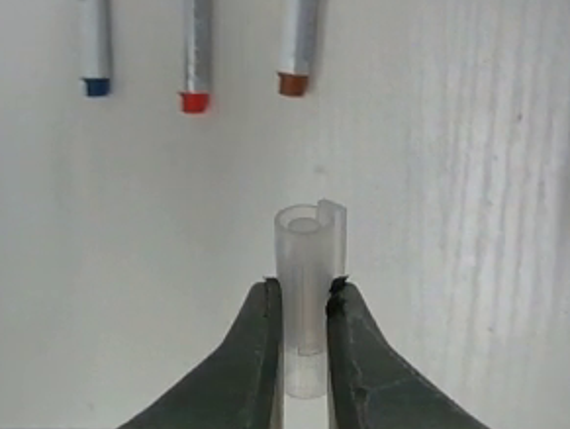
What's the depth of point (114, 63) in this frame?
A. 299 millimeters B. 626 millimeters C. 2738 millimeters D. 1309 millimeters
A.
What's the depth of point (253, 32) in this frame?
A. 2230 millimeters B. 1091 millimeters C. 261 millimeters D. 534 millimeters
C.
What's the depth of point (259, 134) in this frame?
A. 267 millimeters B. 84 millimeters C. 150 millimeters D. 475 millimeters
A.
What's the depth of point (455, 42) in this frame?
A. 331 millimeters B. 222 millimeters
B.
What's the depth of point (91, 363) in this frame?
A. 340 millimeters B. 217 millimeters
A.
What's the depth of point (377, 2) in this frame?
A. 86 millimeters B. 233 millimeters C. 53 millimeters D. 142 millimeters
B.
